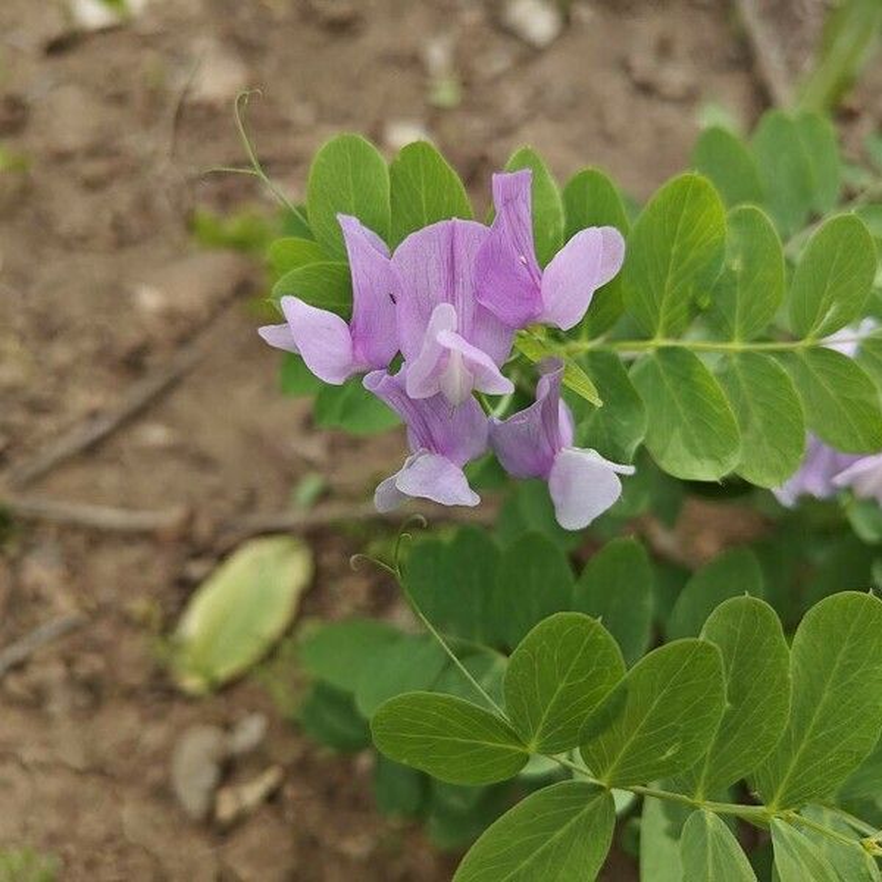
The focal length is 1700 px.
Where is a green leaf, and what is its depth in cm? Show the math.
Position in the image: (746, 691)
Endpoints: (734, 782), (757, 600)
Apparent span = √((757 - 734)² + (782 - 600)²) = 183 px
Actual span ≈ 2.6 cm
Distance from the camera = focal length · actual span / apparent span = 1700 · 2.6 / 183 = 24.2 cm
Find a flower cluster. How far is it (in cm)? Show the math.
Position in the image: (463, 347)
Endpoints: (352, 218), (584, 524)
Apparent span = √((584 - 352)² + (524 - 218)²) = 384 px
Actual span ≈ 5.3 cm
Distance from the camera = focal length · actual span / apparent span = 1700 · 5.3 / 384 = 23.5 cm
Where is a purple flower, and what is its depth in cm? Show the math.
Position in the image: (447, 315)
Endpoints: (432, 224), (462, 402)
Apparent span = √((462 - 432)² + (402 - 224)²) = 181 px
Actual span ≈ 2.4 cm
Distance from the camera = focal length · actual span / apparent span = 1700 · 2.4 / 181 = 22.5 cm
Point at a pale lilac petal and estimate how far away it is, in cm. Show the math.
Position in the image: (510, 255)
Endpoints: (509, 327), (510, 172)
Apparent span = √((510 - 509)² + (327 - 172)²) = 155 px
Actual span ≈ 2.1 cm
Distance from the camera = focal length · actual span / apparent span = 1700 · 2.1 / 155 = 23.0 cm
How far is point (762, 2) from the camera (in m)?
0.55
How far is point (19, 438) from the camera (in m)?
0.43
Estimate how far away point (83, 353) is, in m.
0.44
